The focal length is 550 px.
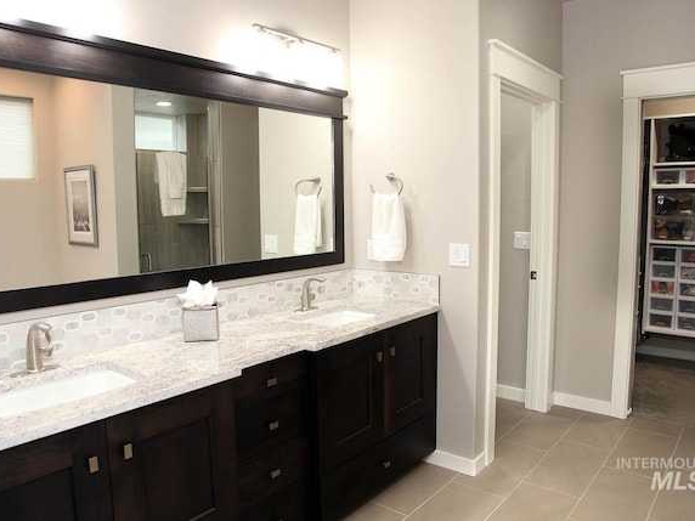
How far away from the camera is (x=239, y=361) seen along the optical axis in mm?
1999

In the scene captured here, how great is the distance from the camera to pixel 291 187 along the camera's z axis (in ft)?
9.88

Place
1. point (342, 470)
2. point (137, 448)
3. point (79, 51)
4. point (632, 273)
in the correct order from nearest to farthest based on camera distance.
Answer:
1. point (137, 448)
2. point (79, 51)
3. point (342, 470)
4. point (632, 273)

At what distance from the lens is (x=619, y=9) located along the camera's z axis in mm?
3460

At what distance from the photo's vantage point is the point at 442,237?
297 centimetres

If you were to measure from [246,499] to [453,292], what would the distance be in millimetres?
1483

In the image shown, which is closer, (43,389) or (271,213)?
(43,389)

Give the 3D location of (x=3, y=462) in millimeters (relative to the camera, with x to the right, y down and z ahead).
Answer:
(-862, 505, 1402)

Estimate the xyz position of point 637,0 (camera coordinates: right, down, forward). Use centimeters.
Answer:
(179, -160, 339)

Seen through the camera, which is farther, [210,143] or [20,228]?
[210,143]

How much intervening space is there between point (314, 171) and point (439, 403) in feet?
4.81

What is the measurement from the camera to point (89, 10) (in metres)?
2.05

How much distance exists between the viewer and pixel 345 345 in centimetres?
242

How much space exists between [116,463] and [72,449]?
0.15m

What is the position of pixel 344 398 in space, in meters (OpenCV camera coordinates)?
(-0.01, 0.61, 2.46)

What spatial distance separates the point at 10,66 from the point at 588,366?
3.64 m

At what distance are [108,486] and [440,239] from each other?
6.45 feet

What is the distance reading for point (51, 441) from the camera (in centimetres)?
148

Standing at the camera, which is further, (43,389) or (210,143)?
(210,143)

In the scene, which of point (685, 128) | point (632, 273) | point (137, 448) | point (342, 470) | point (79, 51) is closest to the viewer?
point (137, 448)

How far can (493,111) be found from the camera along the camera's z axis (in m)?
2.89

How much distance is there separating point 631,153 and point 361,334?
222cm

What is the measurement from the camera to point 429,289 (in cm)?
304
